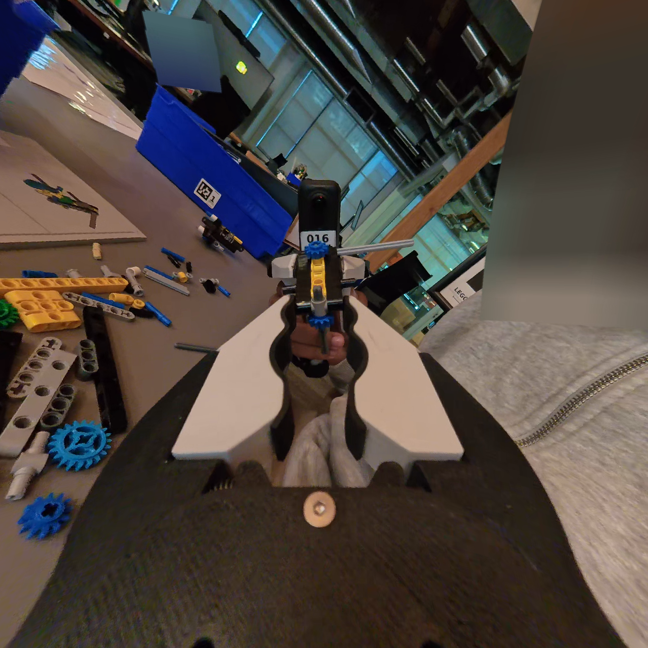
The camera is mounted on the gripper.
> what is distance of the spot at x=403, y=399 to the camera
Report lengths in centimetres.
7.7 centimetres.
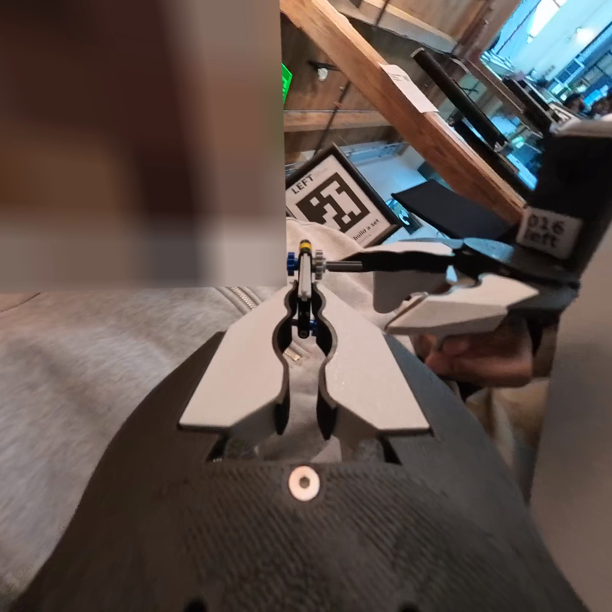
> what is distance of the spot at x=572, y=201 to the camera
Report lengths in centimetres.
16.5 centimetres.
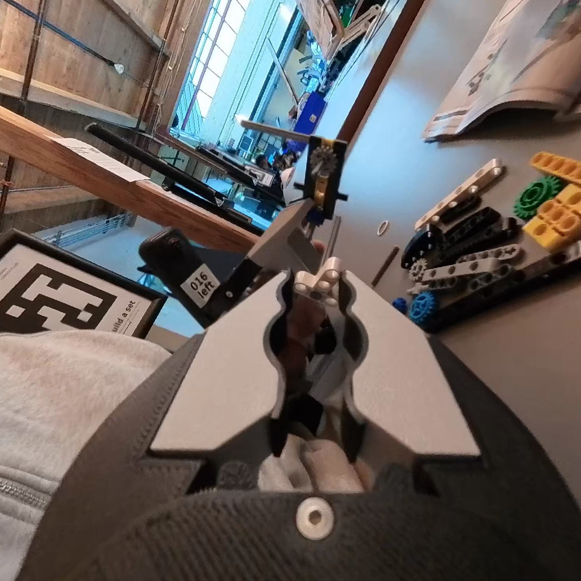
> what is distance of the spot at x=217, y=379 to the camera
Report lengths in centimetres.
8.1 centimetres.
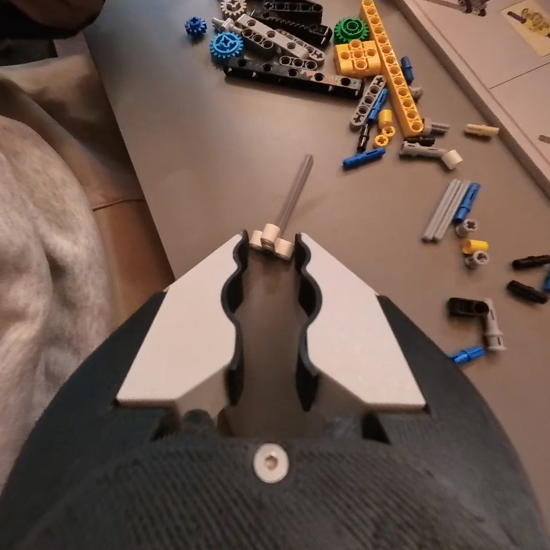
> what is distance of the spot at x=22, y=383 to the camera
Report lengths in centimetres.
11.5 centimetres.
